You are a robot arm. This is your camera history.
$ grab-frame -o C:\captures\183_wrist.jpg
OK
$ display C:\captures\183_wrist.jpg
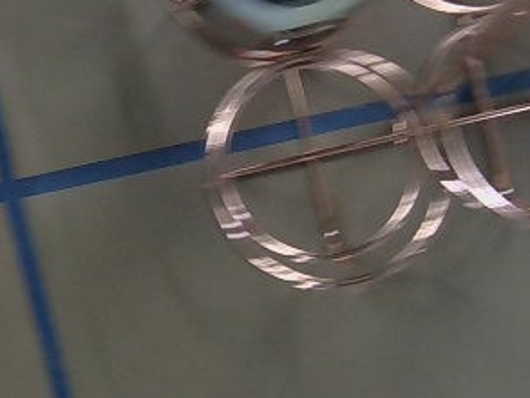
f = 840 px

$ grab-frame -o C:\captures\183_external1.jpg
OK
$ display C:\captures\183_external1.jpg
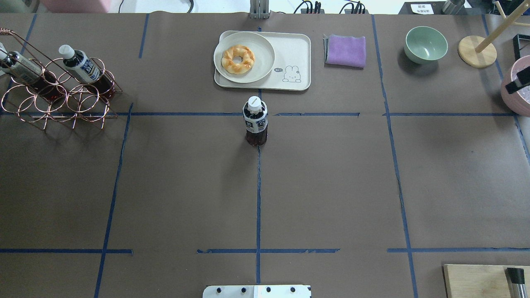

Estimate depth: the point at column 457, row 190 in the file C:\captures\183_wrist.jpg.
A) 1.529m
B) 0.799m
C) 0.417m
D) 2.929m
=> C
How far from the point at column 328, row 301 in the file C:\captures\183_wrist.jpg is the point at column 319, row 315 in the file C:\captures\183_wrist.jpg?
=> 0.009m
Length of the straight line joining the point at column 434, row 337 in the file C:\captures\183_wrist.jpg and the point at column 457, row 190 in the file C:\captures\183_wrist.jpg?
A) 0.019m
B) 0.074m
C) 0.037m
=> B
